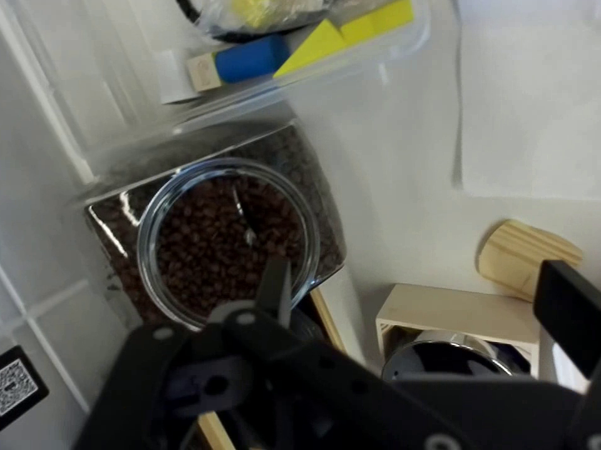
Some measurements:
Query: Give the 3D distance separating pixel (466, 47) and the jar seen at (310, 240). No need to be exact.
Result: The distance is about 0.18 metres.
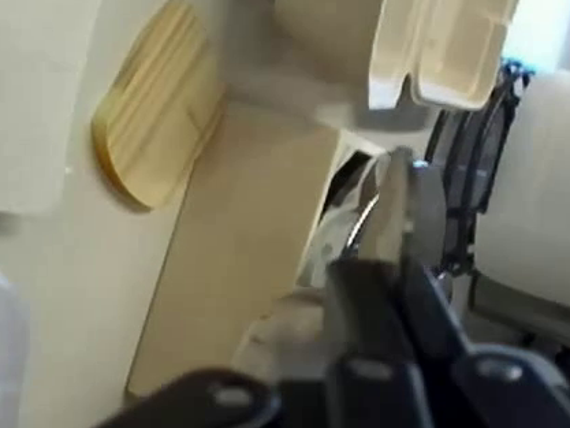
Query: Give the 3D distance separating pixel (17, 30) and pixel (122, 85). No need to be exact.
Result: The distance is about 0.06 metres.
